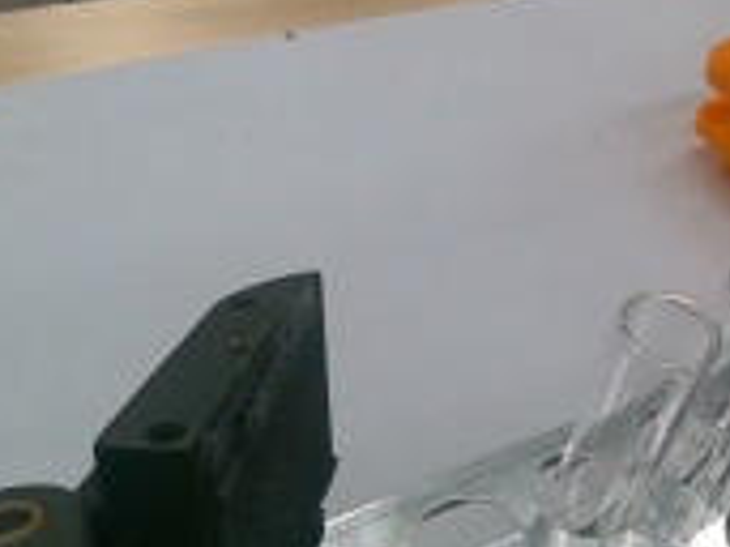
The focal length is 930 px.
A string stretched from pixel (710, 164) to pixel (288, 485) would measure 0.310 m.
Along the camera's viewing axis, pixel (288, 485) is 0.089 m out.
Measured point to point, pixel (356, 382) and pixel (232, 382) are 0.189 m apart.
